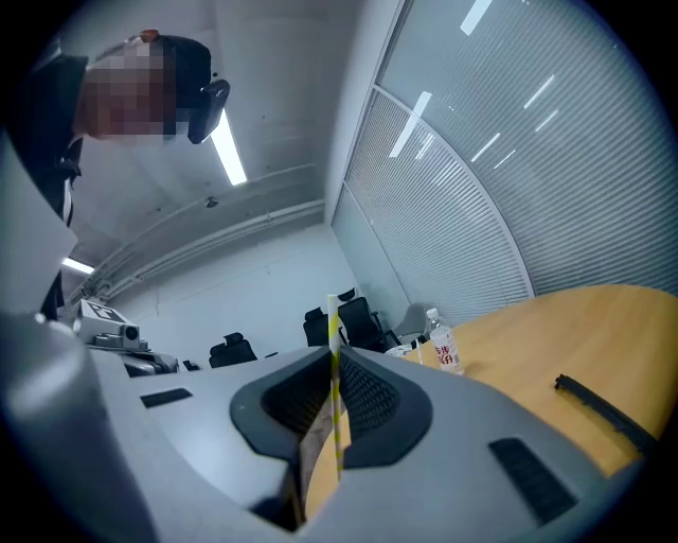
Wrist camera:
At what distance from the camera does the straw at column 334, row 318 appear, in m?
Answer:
0.104 m
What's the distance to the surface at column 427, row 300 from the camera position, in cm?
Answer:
132.0 cm
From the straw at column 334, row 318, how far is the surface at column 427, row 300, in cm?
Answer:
146.9 cm
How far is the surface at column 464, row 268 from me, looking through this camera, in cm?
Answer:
87.7 cm
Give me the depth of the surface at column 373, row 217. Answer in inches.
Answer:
64.1 in
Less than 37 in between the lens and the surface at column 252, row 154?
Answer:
No
